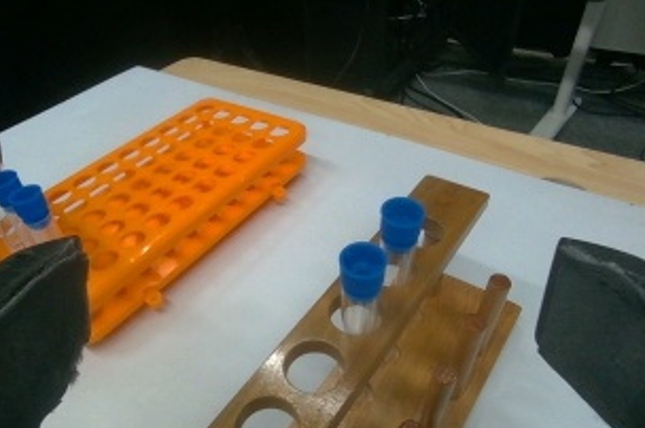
**How far does the camera sit from the blue-capped test tube at (363, 259) (inches)? Tell me briefly.**
6.5 in from the camera.

**Does a 1 in opening suffice to grasp the blue-capped test tube at (363, 259) across its width?**
Yes

